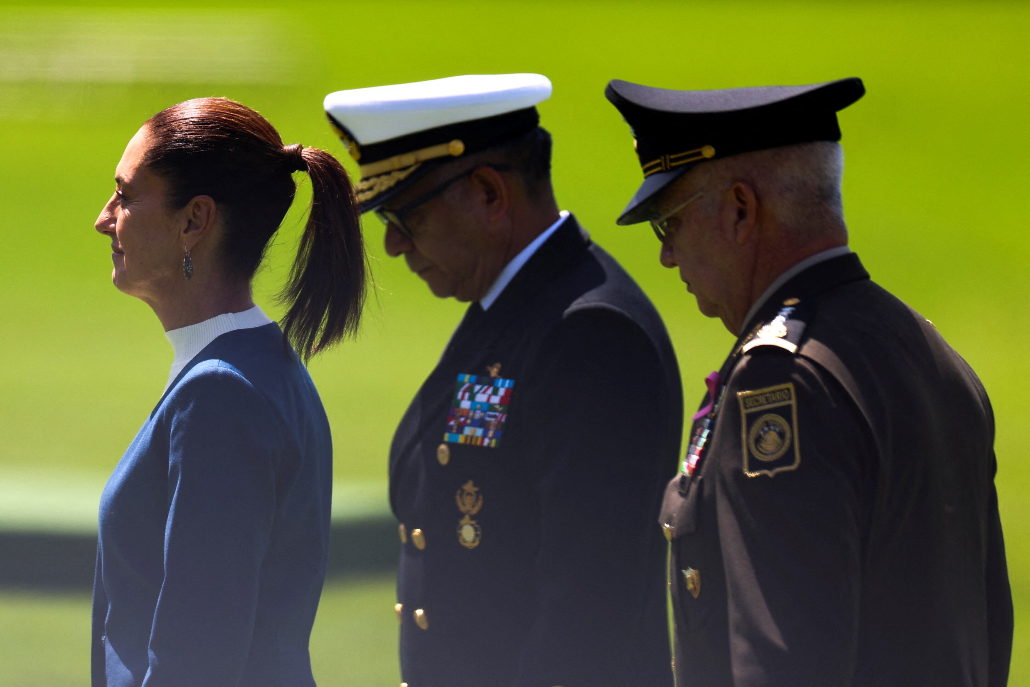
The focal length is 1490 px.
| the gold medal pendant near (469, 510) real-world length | 74 millimeters |
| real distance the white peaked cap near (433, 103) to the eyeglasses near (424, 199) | 110 millimeters |
